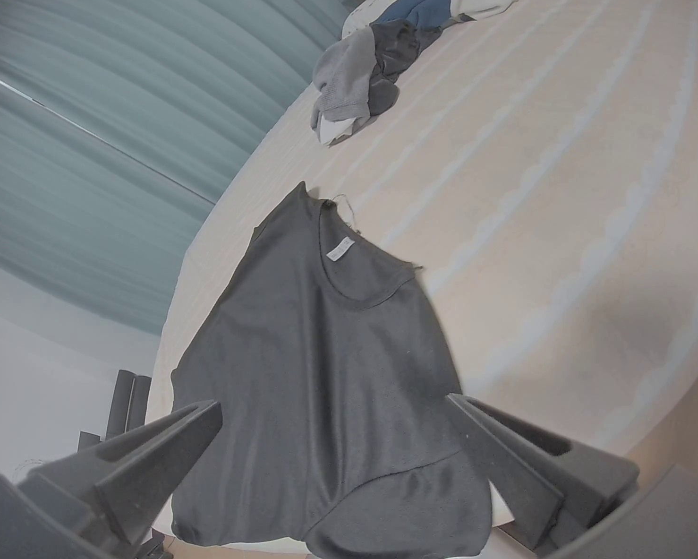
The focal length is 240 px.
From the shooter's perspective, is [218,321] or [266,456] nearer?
[266,456]

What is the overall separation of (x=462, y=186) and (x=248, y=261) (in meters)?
0.373

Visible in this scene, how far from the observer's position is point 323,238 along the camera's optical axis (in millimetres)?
302

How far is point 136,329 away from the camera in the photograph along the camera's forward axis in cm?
192.1

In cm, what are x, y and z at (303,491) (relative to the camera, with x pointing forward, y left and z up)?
(17.5, 3.7, -19.0)

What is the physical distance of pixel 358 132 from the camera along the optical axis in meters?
0.388

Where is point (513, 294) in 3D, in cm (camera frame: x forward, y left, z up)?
(14.6, -10.9, -0.9)

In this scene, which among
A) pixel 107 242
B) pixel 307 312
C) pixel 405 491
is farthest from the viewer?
pixel 107 242

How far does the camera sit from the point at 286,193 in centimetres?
48.6

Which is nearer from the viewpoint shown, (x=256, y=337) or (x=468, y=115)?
(x=468, y=115)

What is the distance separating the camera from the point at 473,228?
0.602 feet

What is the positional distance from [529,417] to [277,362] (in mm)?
248

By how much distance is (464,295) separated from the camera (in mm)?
170

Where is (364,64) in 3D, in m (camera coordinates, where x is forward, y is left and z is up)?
(0.338, -0.034, 0.367)

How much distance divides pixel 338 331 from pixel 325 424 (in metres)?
0.086

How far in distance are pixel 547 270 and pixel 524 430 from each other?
0.387ft

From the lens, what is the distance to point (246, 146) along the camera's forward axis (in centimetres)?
133.4

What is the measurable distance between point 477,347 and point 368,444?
0.105 meters

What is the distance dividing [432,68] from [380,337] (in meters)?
0.428

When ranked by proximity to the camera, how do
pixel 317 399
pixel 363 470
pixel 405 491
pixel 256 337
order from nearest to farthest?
pixel 405 491
pixel 363 470
pixel 317 399
pixel 256 337

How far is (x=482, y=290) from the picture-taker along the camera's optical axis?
0.161 metres

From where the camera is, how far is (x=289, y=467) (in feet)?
0.646

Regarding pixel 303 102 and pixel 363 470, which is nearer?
pixel 363 470
